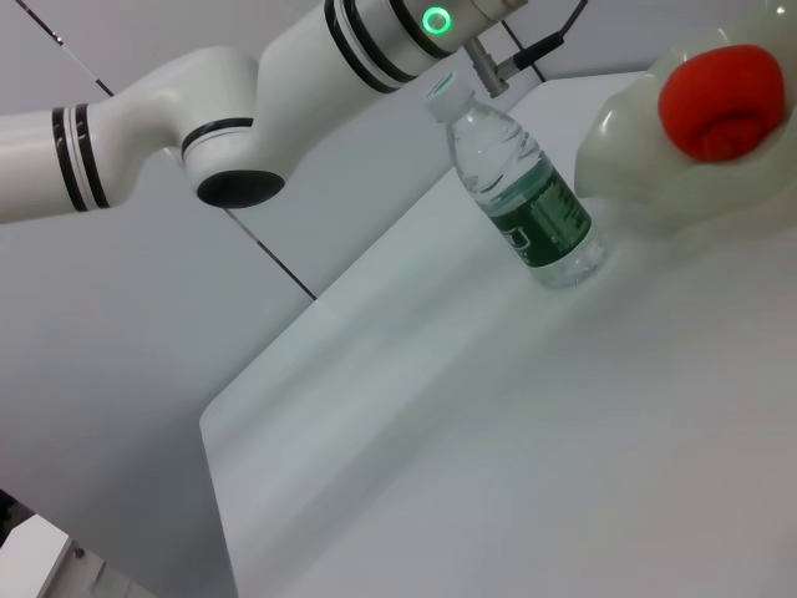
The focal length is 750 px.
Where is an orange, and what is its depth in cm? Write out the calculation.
Position in the image: (722, 101)
Edge pixels: (709, 52), (736, 157)
Apparent span = √((736 - 709)² + (157 - 52)²) = 108 px
Actual span ≈ 7.7 cm
Distance from the camera = focal length · actual span / apparent span = 750 · 7.7 / 108 = 53.5 cm
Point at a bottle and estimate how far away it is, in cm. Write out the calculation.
Position in the image: (529, 201)
Edge pixels: (438, 82), (585, 278)
Apparent span = √((585 - 438)² + (278 - 82)²) = 245 px
Actual span ≈ 18.1 cm
Distance from the camera = focal length · actual span / apparent span = 750 · 18.1 / 245 = 55.4 cm
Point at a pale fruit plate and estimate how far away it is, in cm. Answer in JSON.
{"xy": [623, 163], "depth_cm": 59.7}
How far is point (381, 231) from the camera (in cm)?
97.0
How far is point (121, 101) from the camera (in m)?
0.485
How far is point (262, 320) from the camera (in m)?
0.937
